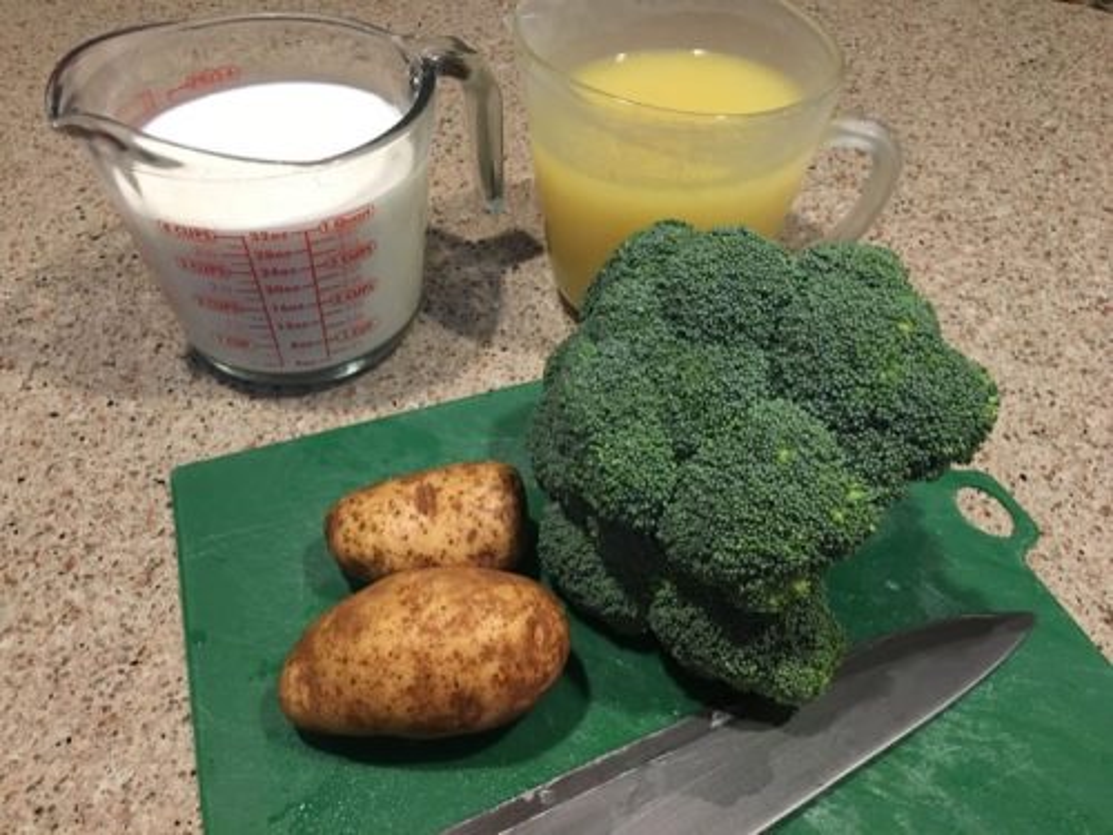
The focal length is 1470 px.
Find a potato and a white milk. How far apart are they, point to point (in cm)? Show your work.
Potato: at (426, 655), depth ≈ 50.6 cm
White milk: at (283, 226), depth ≈ 57.3 cm
Difference across the image ≈ 16.8 cm
Depth difference = 57.3 − 50.6 = 6.7 cm
Distance = √(difference across the image² + depth difference²) = √(16.8² + 6.7²) = 18.1 cm
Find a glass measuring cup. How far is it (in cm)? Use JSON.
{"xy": [274, 214], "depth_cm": 57.3}
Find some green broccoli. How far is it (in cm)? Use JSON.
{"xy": [742, 444], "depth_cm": 49.8}
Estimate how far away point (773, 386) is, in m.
0.516
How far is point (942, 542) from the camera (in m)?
0.596
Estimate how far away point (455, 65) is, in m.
0.623
